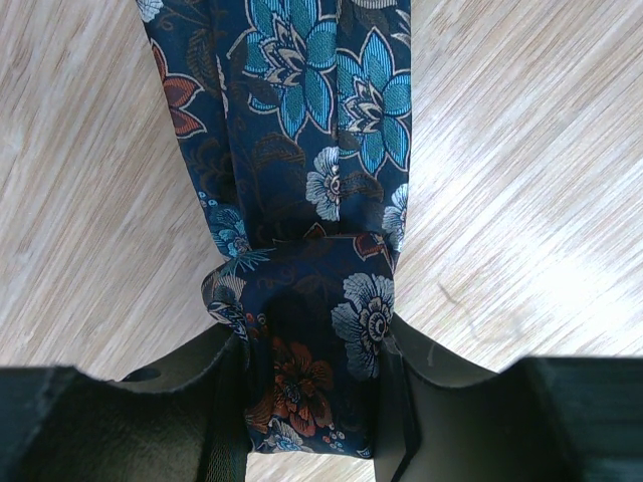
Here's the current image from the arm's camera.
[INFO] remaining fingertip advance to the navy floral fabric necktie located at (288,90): 1.7 cm
